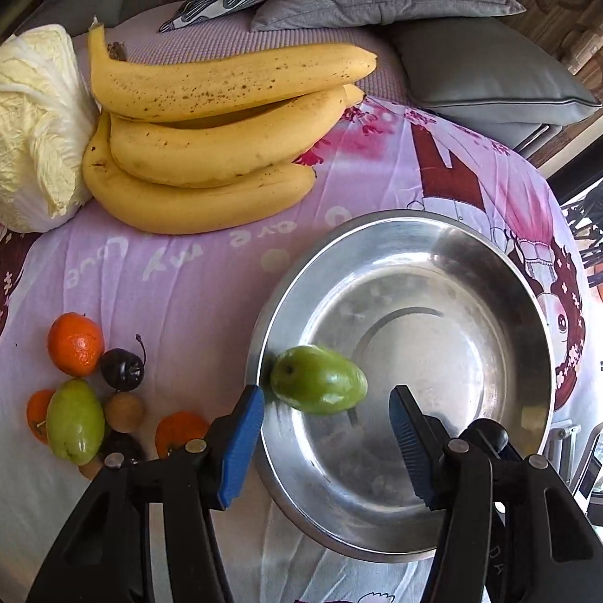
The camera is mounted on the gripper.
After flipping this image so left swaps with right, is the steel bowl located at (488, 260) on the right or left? left
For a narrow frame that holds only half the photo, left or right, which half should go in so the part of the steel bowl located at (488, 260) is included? right
